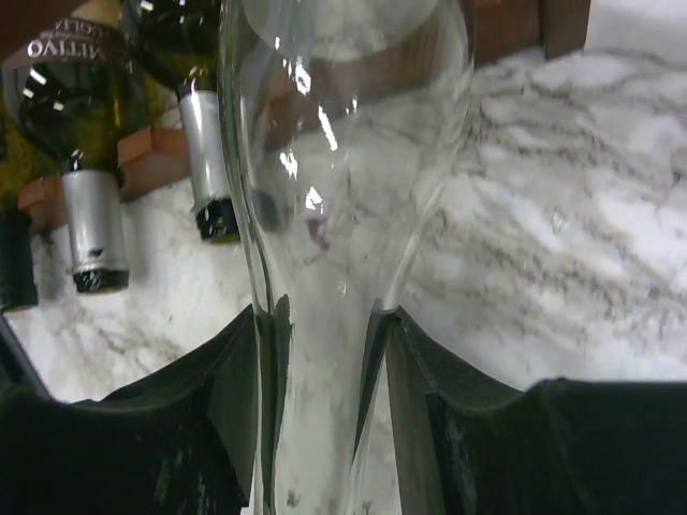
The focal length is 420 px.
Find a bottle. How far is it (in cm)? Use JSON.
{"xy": [75, 96], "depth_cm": 23.6}
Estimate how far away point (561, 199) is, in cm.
16.8
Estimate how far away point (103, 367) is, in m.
0.274
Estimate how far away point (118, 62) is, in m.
0.242
